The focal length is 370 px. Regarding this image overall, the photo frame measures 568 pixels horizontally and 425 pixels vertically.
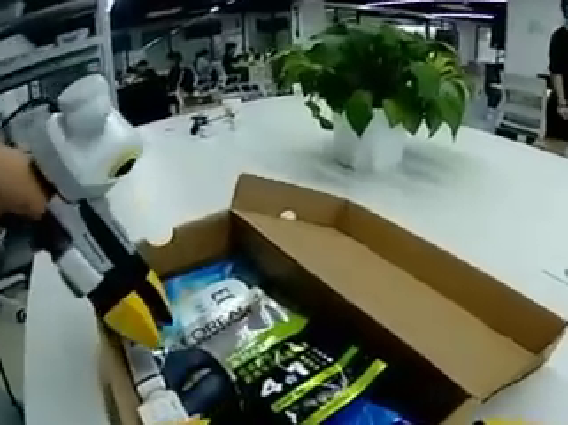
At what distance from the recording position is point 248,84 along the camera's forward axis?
6.00 m

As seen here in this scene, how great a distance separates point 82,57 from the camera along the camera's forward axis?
220.4 cm

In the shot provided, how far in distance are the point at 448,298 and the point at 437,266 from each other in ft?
0.11

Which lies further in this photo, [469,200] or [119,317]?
[469,200]

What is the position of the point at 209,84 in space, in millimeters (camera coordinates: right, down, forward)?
(-1337, -2247, 6186)

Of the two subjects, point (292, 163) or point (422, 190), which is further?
point (292, 163)

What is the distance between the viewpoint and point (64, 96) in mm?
223

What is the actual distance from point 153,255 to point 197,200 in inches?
12.48

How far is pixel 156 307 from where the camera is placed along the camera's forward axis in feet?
0.97

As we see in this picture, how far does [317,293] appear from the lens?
0.26m

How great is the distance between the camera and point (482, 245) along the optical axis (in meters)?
0.43

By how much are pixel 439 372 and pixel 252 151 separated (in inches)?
31.83

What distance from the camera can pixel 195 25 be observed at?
6064 millimetres

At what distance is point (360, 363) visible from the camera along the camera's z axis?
0.687ft

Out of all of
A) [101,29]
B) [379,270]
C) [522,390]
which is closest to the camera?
[522,390]

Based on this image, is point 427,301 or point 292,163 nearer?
point 427,301

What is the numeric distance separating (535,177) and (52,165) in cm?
80.7

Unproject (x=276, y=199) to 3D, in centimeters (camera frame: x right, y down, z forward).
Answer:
(-0.8, -1.5, 40.9)

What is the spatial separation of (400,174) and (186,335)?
532mm

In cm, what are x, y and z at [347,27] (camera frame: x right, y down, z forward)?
(9.5, -31.6, 57.1)

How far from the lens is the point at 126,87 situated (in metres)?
2.49

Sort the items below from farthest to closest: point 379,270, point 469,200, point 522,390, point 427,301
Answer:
point 469,200
point 379,270
point 427,301
point 522,390

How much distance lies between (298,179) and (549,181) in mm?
521
